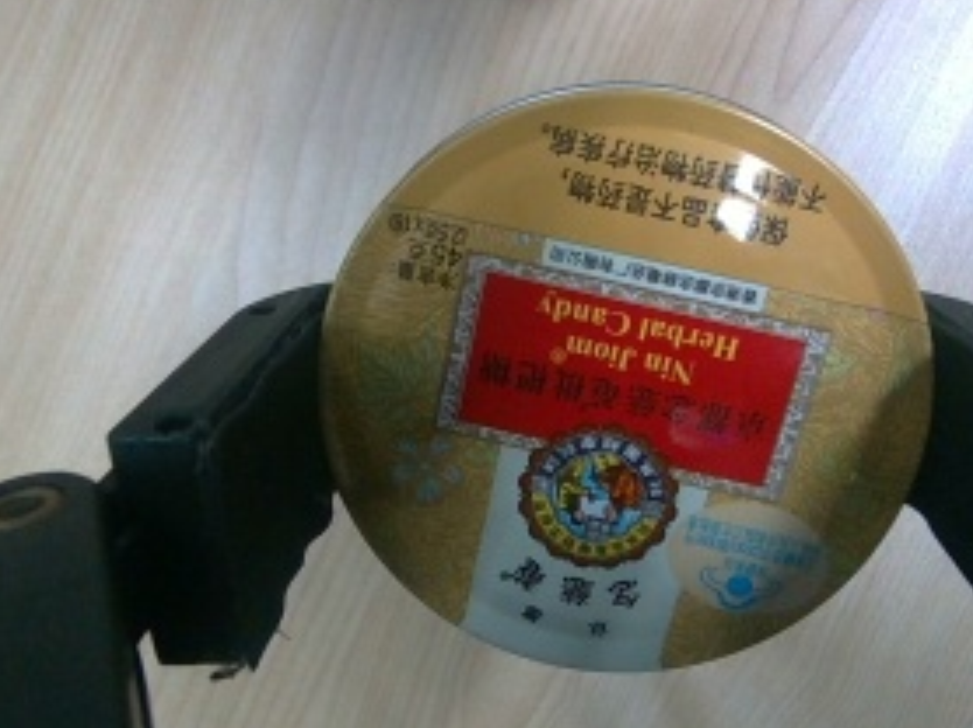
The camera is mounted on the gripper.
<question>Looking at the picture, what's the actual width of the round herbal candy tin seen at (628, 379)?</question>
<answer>6.9 centimeters.</answer>
